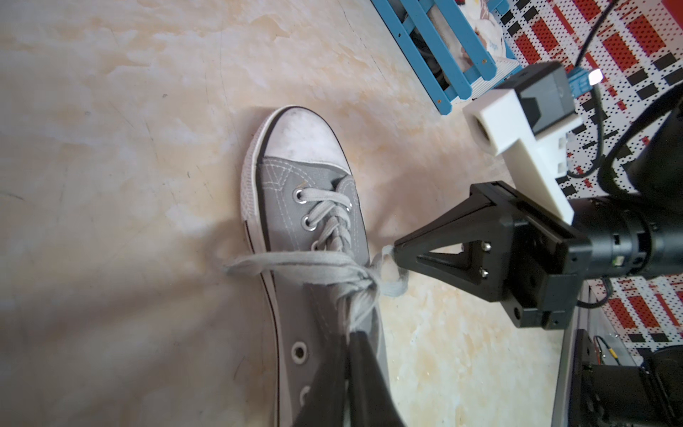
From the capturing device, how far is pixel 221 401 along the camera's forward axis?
0.396 feet

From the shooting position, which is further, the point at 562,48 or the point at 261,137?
the point at 562,48

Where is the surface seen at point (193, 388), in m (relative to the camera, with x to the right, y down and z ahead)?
(-0.074, 0.081, 0.117)

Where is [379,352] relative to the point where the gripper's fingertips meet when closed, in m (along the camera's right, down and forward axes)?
(0.015, 0.009, 0.012)

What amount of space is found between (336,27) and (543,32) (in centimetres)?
50.8

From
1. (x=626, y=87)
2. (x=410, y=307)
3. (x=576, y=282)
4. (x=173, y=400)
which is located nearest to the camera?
(x=173, y=400)

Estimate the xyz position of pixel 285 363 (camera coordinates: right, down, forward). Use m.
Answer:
(-0.029, 0.070, 0.117)

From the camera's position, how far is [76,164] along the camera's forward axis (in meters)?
0.121

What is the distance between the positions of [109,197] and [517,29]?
2.566 feet

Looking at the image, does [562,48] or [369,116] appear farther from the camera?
[562,48]

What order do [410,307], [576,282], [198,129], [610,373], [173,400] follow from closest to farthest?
[173,400] → [576,282] → [198,129] → [410,307] → [610,373]

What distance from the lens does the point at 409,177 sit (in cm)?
29.8

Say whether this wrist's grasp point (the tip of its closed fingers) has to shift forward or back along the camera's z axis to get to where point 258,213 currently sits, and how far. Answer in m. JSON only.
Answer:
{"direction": "forward", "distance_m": 0.046}

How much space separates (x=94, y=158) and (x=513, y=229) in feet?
0.813

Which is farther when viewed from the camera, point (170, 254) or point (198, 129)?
point (198, 129)

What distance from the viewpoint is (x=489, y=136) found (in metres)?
0.145

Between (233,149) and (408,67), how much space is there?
372mm

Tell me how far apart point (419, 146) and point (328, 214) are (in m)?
0.245

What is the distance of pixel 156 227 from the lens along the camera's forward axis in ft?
0.429

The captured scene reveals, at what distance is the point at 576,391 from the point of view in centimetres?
32.5

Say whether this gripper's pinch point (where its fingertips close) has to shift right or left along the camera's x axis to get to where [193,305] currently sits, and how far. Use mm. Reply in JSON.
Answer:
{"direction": "left", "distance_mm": 81}

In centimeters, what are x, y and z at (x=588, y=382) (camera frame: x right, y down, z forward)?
(34.1, 22.6, 33.5)

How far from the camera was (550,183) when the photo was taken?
0.478 ft

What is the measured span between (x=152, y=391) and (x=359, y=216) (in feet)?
0.459

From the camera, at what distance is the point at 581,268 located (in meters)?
0.136

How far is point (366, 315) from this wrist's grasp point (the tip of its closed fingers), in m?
0.016

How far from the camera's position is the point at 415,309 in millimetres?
221
